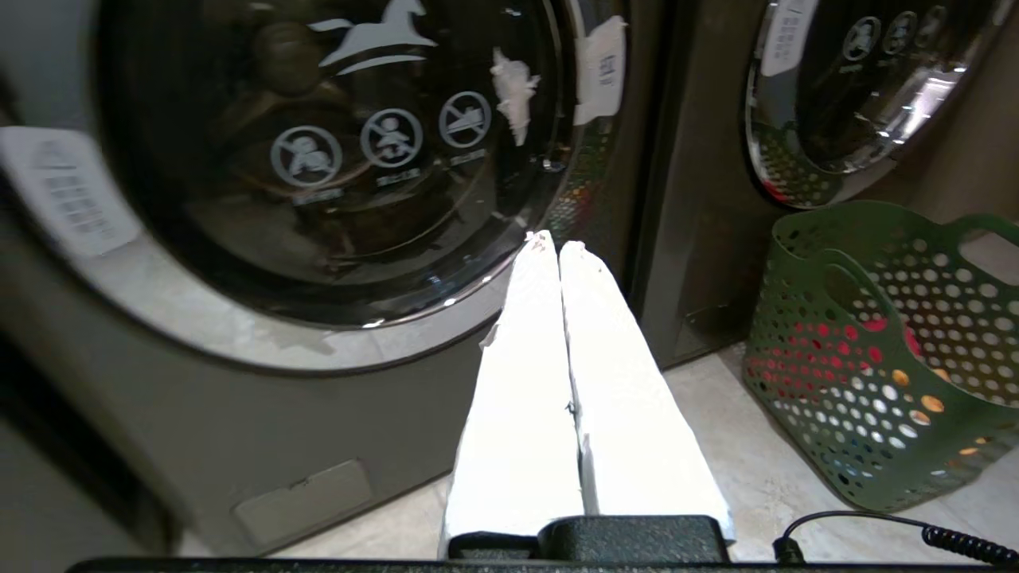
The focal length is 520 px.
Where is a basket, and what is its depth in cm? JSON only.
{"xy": [883, 359], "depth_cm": 64.4}
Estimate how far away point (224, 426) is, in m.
0.554
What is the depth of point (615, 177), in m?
0.644
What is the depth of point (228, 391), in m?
0.532
